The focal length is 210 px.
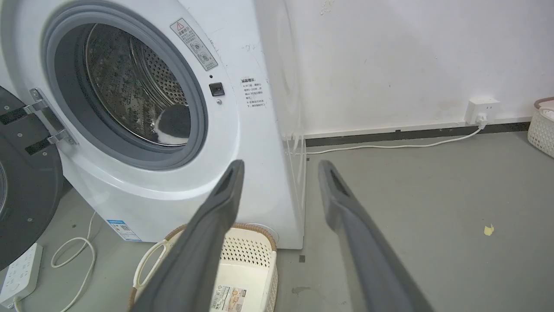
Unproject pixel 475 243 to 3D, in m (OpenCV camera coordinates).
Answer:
(0.514, 0.234, 0.521)

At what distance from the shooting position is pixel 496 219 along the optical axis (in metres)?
0.557

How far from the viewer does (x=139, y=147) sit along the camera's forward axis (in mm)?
544

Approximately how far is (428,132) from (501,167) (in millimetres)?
260

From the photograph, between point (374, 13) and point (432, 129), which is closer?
point (374, 13)

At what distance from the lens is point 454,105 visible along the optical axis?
2.612 feet

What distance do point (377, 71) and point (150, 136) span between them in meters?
0.784

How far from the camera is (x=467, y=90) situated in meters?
0.761

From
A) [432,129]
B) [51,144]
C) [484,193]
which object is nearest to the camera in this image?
[51,144]

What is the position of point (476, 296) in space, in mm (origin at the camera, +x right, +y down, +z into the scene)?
(437, 313, 431)

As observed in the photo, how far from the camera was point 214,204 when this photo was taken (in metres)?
0.084

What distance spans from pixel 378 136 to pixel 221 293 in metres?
0.806

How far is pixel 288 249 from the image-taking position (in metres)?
0.607

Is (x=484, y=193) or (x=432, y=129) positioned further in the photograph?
(x=432, y=129)

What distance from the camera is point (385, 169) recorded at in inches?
31.24

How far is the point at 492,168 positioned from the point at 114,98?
3.930 feet

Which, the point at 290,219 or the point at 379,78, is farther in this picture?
the point at 379,78

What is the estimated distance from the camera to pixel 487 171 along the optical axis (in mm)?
691

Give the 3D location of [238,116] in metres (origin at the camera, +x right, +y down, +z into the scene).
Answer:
(-0.063, -0.062, 0.361)

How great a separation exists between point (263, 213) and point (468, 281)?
496 mm

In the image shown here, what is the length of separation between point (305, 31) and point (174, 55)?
54.5 centimetres

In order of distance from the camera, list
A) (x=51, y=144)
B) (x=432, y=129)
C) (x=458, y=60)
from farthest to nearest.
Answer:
1. (x=432, y=129)
2. (x=458, y=60)
3. (x=51, y=144)

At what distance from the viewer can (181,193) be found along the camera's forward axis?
523 millimetres
